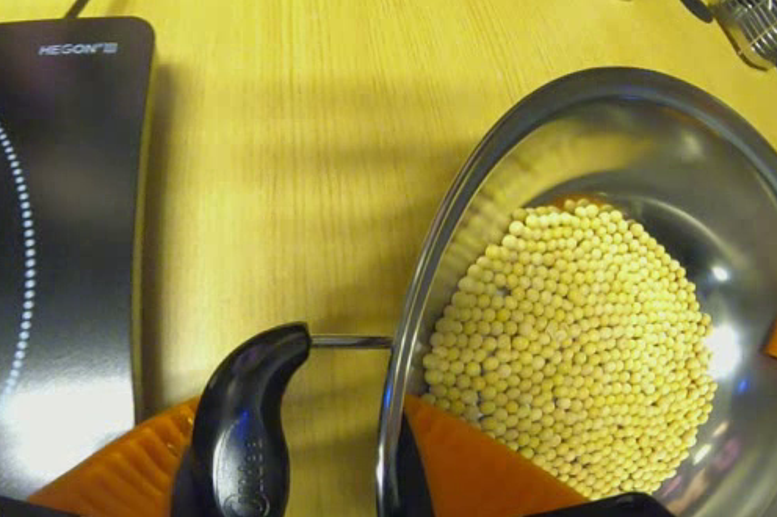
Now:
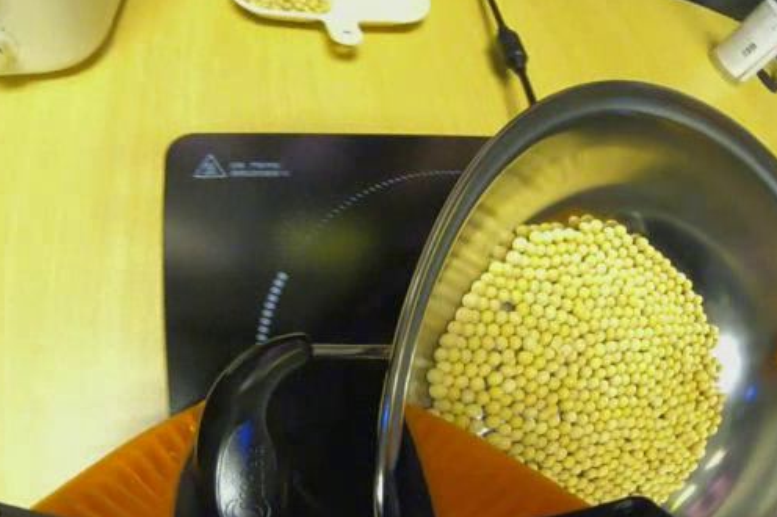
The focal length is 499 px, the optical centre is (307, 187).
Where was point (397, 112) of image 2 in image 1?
out of view
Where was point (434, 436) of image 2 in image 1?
on the gripper
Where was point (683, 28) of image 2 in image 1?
out of view
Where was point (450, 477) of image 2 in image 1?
on the gripper
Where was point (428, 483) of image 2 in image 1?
on the gripper
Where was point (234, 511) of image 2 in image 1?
on the gripper
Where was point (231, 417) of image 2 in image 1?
on the gripper
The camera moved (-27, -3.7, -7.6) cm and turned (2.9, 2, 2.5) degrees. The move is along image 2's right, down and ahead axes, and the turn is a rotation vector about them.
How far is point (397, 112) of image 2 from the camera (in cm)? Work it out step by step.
In image 1: out of view, so can't triangulate
Depth by eye ≈ 31.1 cm
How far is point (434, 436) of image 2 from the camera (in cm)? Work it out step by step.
In image 1: it moves with the camera, so can't triangulate
Depth by eye ≈ 11.1 cm
